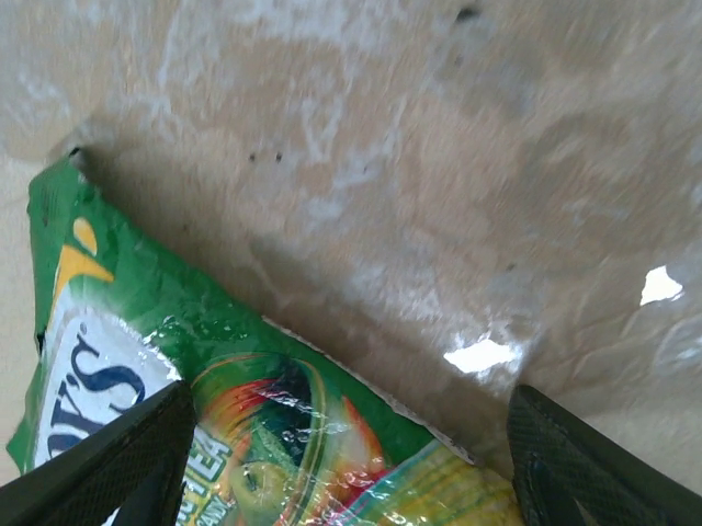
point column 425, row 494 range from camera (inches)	3.3
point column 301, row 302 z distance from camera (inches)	4.0
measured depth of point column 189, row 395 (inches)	3.5
